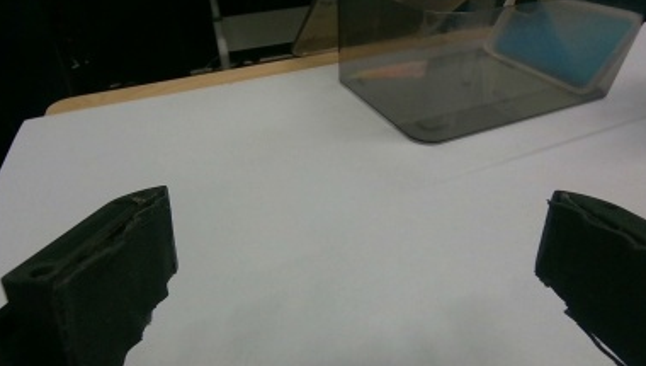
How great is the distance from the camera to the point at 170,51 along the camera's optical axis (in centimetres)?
158.1

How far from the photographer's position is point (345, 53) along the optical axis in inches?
14.51

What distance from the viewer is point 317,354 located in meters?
0.164

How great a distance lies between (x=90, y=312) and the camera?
0.059 metres

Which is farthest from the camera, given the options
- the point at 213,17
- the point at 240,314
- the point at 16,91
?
the point at 213,17

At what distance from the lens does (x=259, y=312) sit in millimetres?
182

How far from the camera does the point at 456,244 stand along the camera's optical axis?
0.700 ft

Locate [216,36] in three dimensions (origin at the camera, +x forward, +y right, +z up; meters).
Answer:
(1.646, -0.472, 0.650)

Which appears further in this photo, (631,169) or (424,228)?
(631,169)

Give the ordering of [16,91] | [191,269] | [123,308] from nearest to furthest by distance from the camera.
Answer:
[123,308], [191,269], [16,91]

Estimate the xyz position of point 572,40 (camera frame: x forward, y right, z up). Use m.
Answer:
(0.291, 0.196, 0.113)

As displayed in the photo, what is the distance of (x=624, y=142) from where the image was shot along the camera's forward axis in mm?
294

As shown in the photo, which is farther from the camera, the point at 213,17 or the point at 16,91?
the point at 213,17

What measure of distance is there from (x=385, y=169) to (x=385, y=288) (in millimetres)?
106

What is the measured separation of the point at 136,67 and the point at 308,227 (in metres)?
1.768

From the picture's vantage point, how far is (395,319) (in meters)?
0.177

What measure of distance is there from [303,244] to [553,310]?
0.434 ft

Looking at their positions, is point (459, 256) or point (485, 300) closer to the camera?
point (485, 300)

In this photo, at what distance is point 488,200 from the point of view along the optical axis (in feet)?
0.798

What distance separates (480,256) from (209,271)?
0.496 ft

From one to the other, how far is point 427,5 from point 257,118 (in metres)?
0.238

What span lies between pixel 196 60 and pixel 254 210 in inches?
63.55

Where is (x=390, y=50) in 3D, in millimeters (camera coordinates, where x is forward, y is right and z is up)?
(295, 53, 105)
